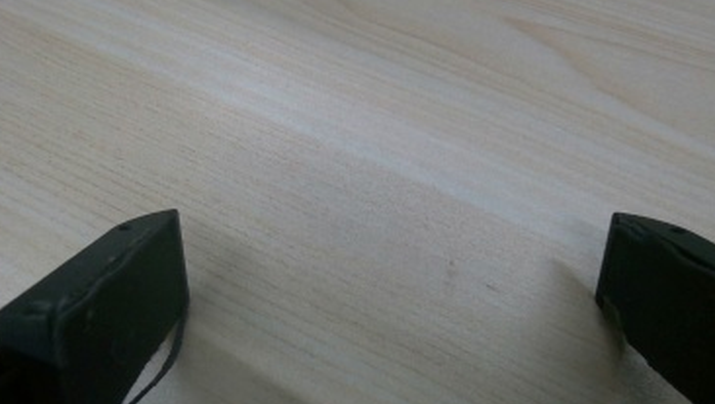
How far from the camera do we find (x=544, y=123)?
0.392ft

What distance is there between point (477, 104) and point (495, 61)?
0.018 metres

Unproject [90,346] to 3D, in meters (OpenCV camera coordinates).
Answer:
(-0.036, 0.020, 0.057)

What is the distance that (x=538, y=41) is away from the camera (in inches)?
5.26

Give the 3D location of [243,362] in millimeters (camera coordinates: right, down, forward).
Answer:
(-24, 34, 90)

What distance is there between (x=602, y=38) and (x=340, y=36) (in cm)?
8.3

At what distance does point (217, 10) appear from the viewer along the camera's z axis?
13.8 cm

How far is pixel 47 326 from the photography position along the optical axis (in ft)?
0.169

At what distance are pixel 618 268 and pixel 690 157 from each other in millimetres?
60

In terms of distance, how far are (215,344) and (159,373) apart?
0.49 inches

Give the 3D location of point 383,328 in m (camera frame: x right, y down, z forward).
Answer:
(0.006, 0.028, 0.094)

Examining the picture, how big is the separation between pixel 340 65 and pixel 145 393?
0.324ft

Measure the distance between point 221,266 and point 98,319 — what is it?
41mm

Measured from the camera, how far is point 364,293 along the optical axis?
97mm

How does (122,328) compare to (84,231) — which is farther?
(84,231)

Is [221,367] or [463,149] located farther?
[463,149]

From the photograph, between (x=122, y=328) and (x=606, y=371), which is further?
(x=606, y=371)

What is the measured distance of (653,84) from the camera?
0.415 ft

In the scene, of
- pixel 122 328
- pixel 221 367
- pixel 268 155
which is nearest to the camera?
pixel 122 328

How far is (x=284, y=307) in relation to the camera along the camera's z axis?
9.6 centimetres

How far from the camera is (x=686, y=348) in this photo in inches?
2.62

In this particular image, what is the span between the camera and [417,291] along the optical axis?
9.8 cm

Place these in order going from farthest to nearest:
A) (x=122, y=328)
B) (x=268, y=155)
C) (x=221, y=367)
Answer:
1. (x=268, y=155)
2. (x=221, y=367)
3. (x=122, y=328)
